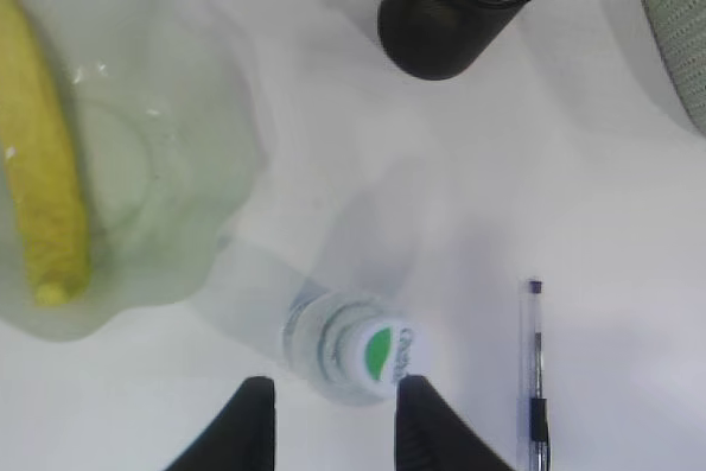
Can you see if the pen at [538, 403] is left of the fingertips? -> no
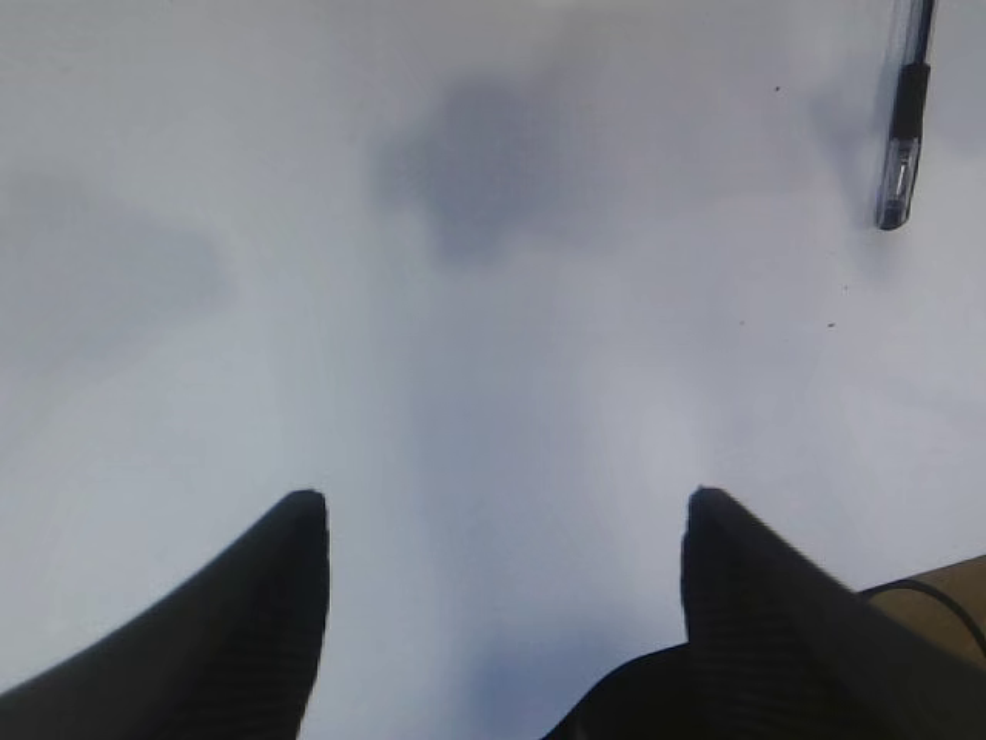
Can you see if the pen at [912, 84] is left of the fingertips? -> no
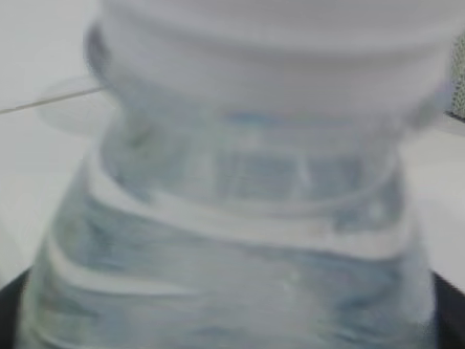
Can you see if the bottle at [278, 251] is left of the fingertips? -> no
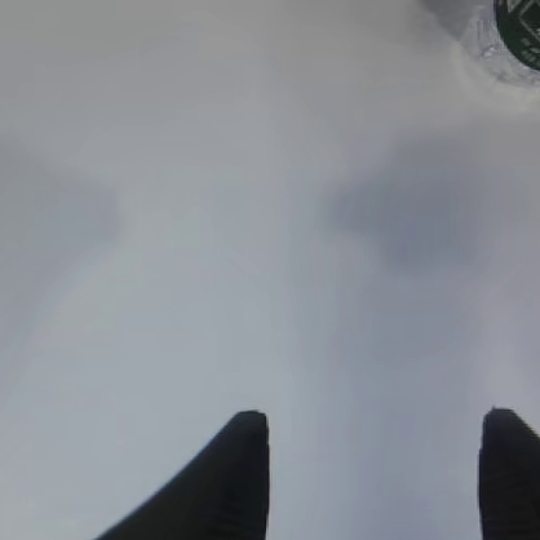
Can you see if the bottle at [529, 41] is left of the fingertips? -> no
